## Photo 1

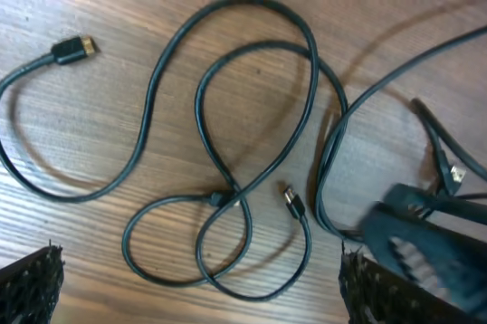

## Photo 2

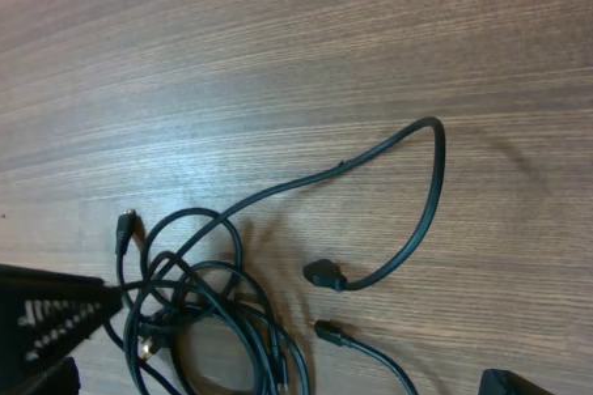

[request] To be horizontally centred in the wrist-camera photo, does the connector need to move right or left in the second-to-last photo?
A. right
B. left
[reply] A
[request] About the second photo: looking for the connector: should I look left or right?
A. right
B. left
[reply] B
